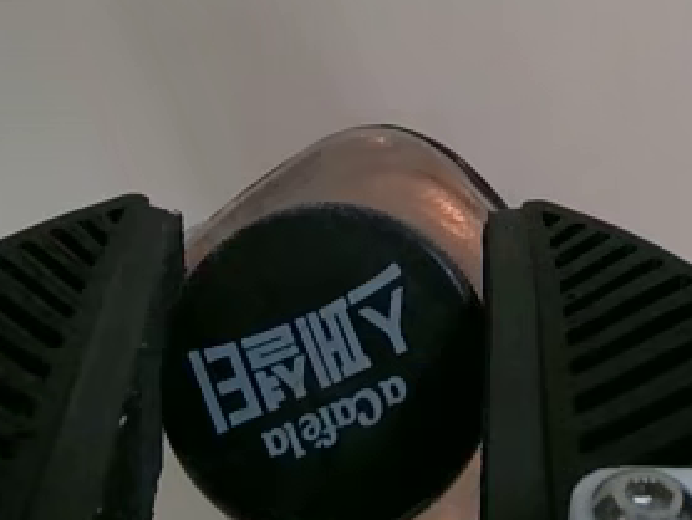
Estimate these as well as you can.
Where along the depth axis is point (41, 185), counting from the camera? (in cm) Round it. Say it as you would aloud.
Answer: Thirty centimetres
Where along the depth axis is point (215, 108), counting from the camera? (in cm) Round it. Say it as you would aloud.
Answer: Twenty-nine centimetres
Where along the depth axis is point (307, 491), counting from the camera? (in cm) Round it. Say it as you would aloud.
Answer: Twelve centimetres
Where along the depth axis is point (217, 411), counting from the camera? (in cm) Round it. Say it as you would aloud.
Answer: Twelve centimetres
